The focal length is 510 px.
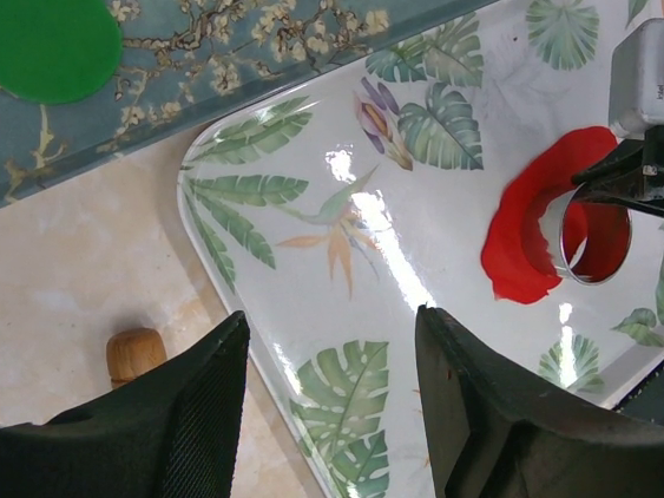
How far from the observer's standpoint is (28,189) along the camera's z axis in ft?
0.787

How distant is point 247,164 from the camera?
291 mm

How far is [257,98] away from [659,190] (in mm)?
212

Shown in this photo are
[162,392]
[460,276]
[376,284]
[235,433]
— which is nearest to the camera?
[162,392]

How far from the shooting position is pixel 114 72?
0.849 feet

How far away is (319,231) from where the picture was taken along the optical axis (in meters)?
0.309

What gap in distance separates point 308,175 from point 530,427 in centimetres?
25.0

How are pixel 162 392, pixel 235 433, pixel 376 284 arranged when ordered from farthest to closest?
pixel 376 284
pixel 235 433
pixel 162 392

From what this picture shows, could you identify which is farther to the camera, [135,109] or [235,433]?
[135,109]

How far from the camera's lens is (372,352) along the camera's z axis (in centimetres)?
32.9

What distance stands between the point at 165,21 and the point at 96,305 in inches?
6.00

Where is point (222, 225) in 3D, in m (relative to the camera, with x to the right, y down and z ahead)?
(-0.062, -0.013, 0.289)

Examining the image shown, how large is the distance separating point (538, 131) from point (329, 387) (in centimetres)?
23.4

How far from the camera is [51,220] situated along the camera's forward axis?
257 mm

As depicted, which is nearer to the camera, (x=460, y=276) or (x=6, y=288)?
(x=6, y=288)

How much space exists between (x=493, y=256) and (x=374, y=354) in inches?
4.35

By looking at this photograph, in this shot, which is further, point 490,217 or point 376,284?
point 490,217

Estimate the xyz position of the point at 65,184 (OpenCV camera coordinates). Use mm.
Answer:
(-134, -32, 258)

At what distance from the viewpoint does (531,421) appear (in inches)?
2.76

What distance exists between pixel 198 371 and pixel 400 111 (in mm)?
263

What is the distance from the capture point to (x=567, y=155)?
37.9 cm

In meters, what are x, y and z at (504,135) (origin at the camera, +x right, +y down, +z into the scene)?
(0.121, -0.080, 0.355)

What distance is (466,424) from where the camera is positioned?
0.310ft
